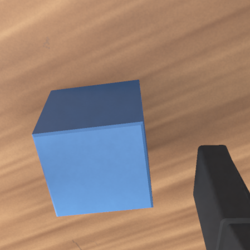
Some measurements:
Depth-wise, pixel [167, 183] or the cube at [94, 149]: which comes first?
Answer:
the cube at [94, 149]
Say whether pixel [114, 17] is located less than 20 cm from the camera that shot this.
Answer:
yes
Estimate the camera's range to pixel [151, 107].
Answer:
13.7 cm
